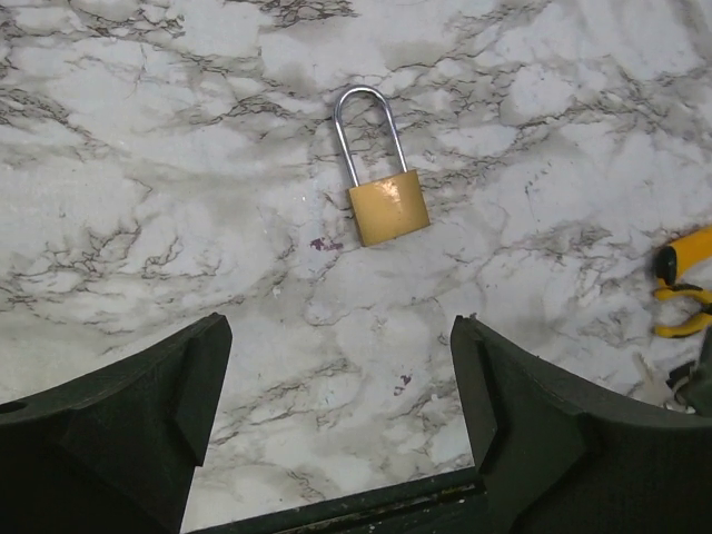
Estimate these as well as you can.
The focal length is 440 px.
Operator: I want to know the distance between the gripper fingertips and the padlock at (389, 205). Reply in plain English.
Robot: Straight-line range from the fingertips to the padlock at (389, 205): 19.1 centimetres.
